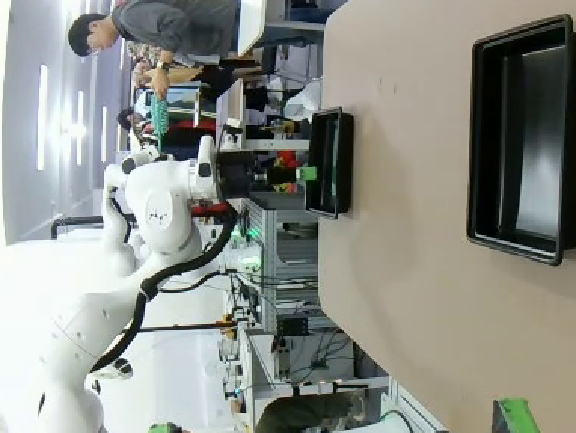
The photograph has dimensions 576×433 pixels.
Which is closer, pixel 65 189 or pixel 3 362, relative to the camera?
pixel 3 362

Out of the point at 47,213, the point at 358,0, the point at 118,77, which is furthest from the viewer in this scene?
the point at 118,77

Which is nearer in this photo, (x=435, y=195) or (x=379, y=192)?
(x=435, y=195)

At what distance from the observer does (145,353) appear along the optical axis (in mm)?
2630

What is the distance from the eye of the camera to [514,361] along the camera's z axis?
0.457 m

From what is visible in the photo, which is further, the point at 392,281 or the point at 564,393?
the point at 392,281

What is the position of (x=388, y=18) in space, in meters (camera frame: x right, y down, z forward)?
(0.136, -0.287, 0.746)

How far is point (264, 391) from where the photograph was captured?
2.717 metres

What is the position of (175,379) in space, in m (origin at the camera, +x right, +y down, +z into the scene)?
(-0.562, 0.777, 2.550)

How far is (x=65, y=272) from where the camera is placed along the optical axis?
12.496ft

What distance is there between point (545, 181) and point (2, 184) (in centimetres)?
401.6

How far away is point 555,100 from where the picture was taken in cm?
40.0

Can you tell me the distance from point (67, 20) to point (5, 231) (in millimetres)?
2325

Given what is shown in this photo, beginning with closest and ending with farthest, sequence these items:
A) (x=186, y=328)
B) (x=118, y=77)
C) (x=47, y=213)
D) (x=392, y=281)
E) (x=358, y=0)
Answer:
(x=392, y=281) < (x=358, y=0) < (x=186, y=328) < (x=47, y=213) < (x=118, y=77)

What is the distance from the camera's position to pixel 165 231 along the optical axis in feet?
3.156

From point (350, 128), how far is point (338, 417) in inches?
96.46

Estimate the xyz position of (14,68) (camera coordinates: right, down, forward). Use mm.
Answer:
(-2136, -1178, 3797)

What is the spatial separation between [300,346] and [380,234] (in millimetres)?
2594

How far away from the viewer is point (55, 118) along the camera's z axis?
4.812 metres

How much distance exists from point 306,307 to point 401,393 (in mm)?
1834

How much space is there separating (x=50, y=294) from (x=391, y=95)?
11.994ft

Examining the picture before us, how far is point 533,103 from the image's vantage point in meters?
0.432

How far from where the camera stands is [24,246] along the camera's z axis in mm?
3706
